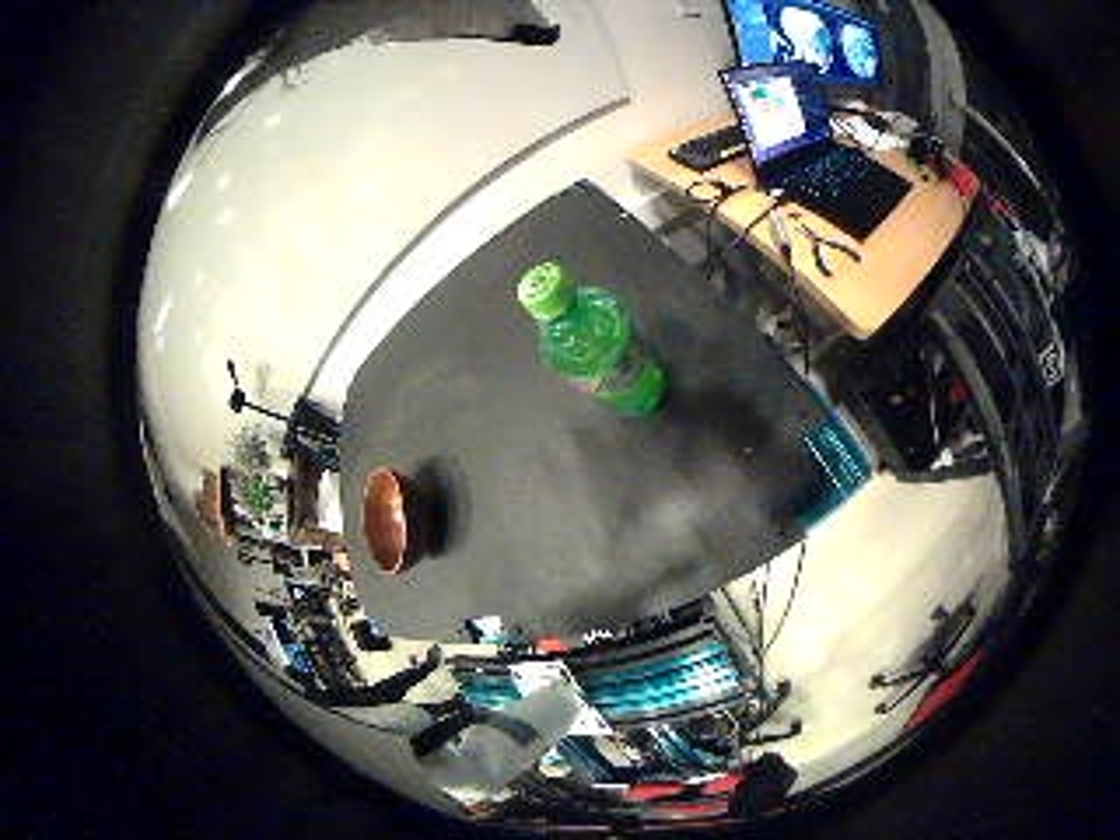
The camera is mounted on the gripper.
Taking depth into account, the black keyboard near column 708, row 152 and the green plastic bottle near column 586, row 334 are 0.64 meters apart.
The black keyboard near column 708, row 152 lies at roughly 0.50 meters from the camera.
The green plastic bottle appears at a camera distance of 0.16 meters.
